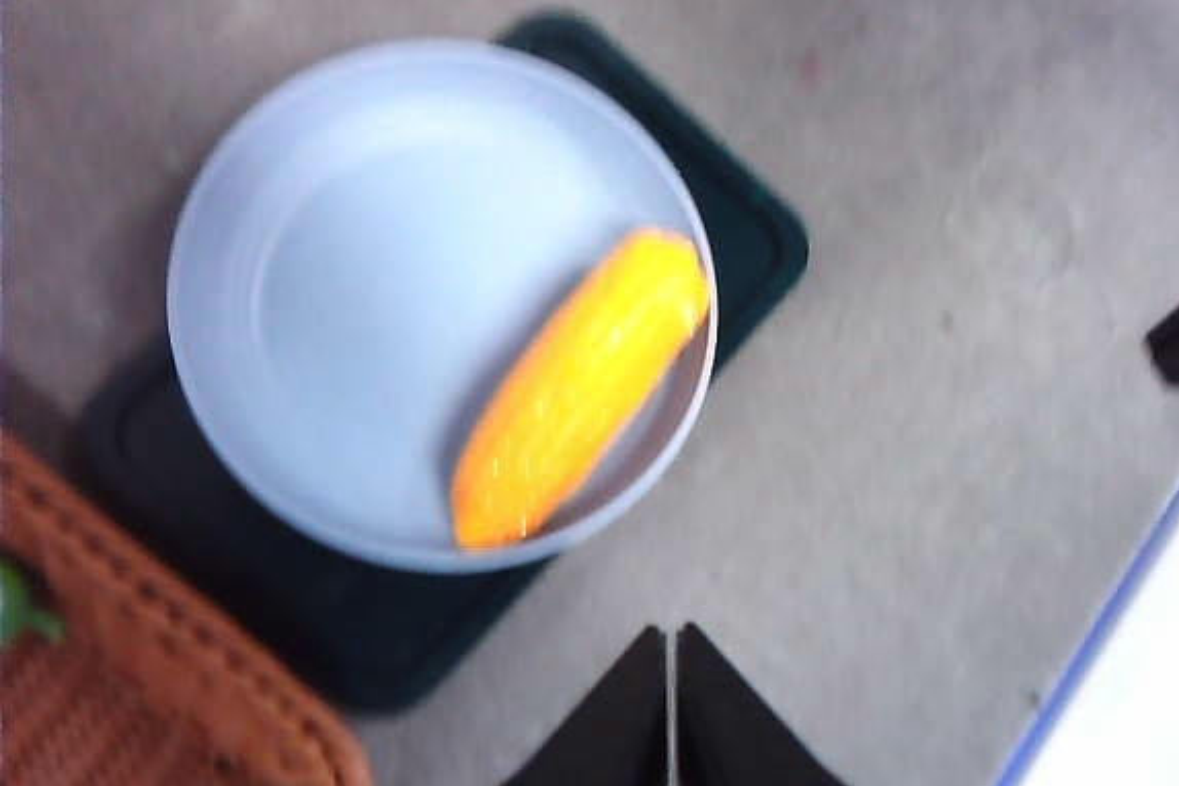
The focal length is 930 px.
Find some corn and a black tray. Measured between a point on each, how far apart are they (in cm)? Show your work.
Corn: pixel (600, 354), depth ≈ 34.7 cm
Black tray: pixel (372, 635), depth ≈ 34.4 cm
Difference in the image plane ≈ 13.3 cm
Depth difference = 34.7 - 34.4 = 0.3 cm
Distance = √(difference in the image plane² + depth difference²) = √(13.3² + 0.3²) = 13.3 cm
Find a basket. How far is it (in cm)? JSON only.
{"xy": [179, 778], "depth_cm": 31.8}
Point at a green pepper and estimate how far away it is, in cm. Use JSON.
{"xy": [21, 614], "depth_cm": 29.6}
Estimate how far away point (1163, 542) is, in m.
0.421
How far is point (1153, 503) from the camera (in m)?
0.425
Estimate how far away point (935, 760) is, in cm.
37.9
